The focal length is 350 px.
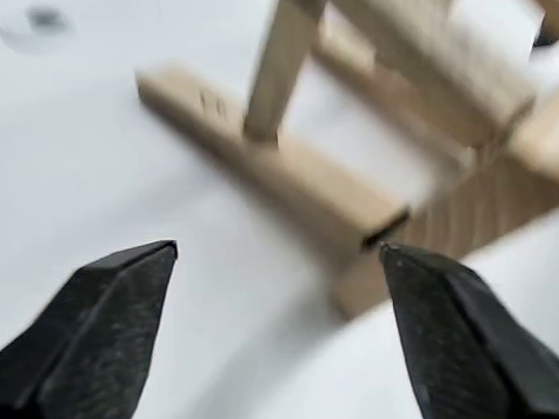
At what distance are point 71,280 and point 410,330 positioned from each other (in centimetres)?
7.3

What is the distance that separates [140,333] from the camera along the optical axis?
77mm

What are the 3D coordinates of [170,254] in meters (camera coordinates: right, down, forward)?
(-0.030, 0.012, 0.096)

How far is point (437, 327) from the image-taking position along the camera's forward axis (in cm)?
7.0

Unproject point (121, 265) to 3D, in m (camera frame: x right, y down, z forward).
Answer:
(-0.032, 0.011, 0.072)

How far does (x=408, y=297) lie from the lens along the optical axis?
0.083m

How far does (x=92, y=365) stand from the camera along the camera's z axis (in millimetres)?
59

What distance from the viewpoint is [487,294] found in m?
0.066

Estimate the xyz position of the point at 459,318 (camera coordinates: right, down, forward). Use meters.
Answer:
(0.031, 0.019, 0.063)

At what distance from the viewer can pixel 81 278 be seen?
0.219 feet

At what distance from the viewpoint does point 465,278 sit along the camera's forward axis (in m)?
0.069

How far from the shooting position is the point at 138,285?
0.076 meters

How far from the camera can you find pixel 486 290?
6.7 cm
